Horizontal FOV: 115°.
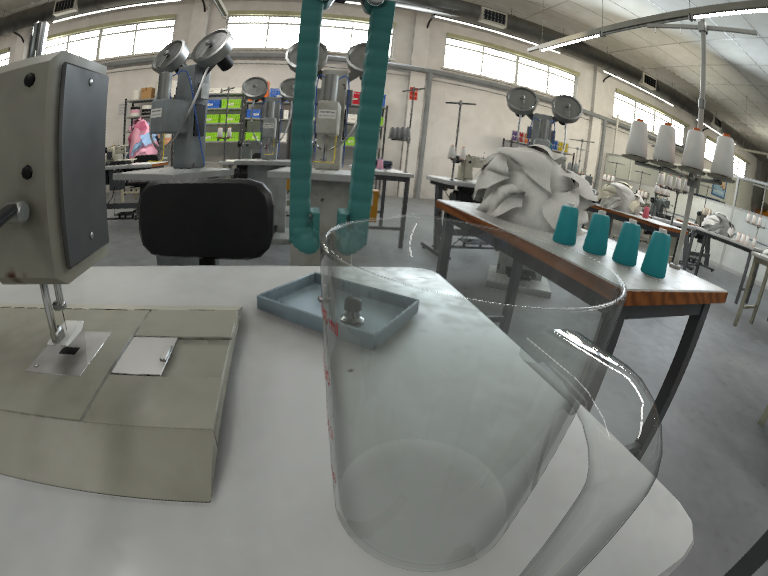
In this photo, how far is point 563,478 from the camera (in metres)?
0.210

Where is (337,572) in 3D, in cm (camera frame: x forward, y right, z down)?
(14.5, -2.2, 13.4)

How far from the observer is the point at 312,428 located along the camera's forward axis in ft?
0.801

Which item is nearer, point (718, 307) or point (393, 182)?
point (718, 307)

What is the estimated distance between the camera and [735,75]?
553.6 cm

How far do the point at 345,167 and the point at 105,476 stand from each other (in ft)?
26.953

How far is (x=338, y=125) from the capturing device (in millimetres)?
2120

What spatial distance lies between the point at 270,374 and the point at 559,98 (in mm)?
3245

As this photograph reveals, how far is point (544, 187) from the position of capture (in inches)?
44.22

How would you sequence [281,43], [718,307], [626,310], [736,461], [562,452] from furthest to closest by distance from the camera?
[281,43]
[718,307]
[736,461]
[626,310]
[562,452]

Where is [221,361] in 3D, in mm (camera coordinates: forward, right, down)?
(283, -130, 59)

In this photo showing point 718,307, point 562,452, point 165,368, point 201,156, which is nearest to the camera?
point 562,452

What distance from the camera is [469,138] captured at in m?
8.206

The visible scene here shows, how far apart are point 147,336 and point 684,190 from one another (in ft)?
12.386

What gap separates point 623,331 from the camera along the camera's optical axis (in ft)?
7.710

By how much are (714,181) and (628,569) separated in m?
1.027

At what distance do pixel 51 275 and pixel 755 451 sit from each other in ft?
7.652

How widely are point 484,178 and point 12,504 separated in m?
1.477

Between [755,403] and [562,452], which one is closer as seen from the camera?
[562,452]

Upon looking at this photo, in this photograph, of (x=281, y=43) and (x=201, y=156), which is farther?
(x=281, y=43)

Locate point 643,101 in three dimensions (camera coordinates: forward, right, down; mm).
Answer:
(8645, 7772, -5586)

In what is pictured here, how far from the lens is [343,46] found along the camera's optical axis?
7065 millimetres

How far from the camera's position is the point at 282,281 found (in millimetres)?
502
